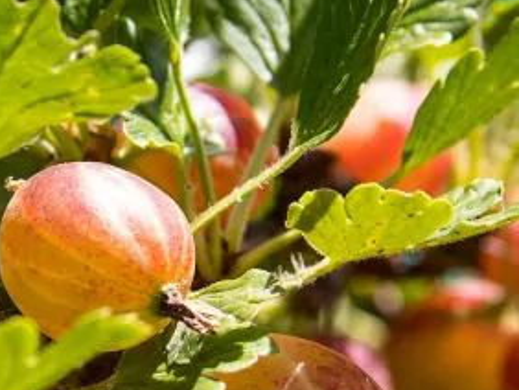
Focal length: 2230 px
[INFO] camera range to the green leaf at (0, 59): 189 mm
[INFO] distance camera to the berry stem at (199, 164): 224 mm
[INFO] point (322, 107) distance to camera: 209 mm
[INFO] camera range to point (236, 21): 245 mm
[INFO] point (153, 287) depth value: 197 mm
[INFO] Euclidean distance point (350, 219) to the berry stem at (199, 164): 27 mm
